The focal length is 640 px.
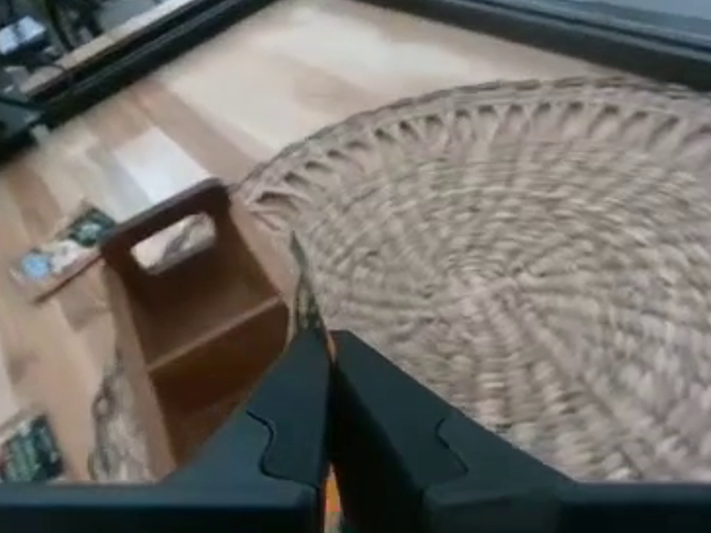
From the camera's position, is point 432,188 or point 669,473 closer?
point 669,473

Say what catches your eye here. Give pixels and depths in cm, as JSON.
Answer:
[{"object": "tray", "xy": [204, 309], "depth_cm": 32.2}]

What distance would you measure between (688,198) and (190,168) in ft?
1.002

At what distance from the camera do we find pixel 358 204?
367 mm

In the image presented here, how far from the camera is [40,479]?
28.1 cm

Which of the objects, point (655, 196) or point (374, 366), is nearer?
point (374, 366)

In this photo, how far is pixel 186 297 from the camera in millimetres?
321

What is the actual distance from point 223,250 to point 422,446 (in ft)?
0.868

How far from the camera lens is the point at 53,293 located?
1.252 feet

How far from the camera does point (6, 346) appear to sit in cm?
35.7

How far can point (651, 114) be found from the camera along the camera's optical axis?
36.2cm

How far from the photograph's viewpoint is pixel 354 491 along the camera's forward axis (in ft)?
0.286

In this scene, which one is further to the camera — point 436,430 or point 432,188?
point 432,188

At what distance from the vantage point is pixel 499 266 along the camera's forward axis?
0.309 m

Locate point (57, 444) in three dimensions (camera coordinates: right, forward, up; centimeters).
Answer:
(-14.6, 29.7, -8.8)

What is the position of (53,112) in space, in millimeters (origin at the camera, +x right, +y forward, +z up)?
(-283, 557, 145)

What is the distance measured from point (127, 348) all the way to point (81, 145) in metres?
0.329
